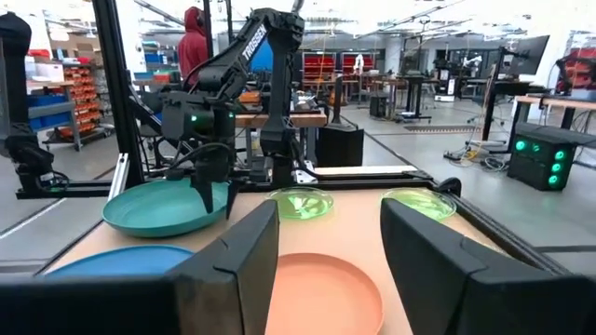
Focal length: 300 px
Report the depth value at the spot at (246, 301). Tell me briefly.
Maybe 0.07 m.
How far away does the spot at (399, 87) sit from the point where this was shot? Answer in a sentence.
It's roughly 5.10 m from the lens.
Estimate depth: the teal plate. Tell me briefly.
About 0.64 m.
